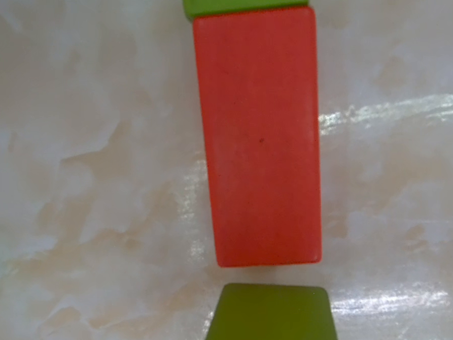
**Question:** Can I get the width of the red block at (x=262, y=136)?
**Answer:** 1.1 inches.

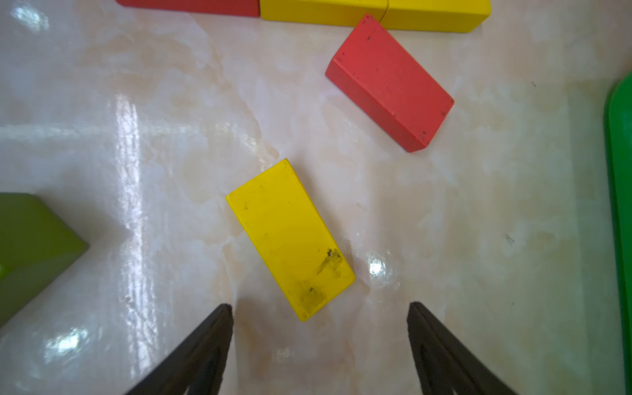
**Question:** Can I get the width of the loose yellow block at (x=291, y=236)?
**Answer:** 1.1 inches.

